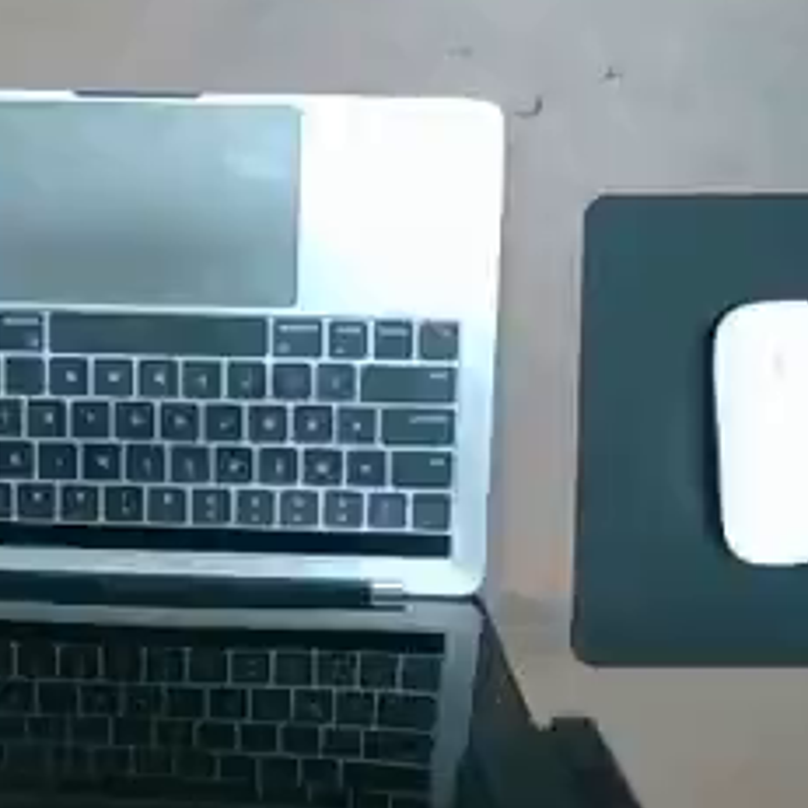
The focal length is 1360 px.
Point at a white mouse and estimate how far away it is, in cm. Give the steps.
Location: (785, 435)
Edge pixels: (781, 301), (796, 566)
Size in the image = √((796 - 781)² + (566 - 301)²) = 265 px
Actual size ≈ 11.3 cm
Depth = focal length × actual size / size in the image = 1360 × 11.3 / 265 = 58.0 cm
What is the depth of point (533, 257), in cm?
57.4
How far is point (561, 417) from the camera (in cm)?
58.3
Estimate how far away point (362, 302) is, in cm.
57.2
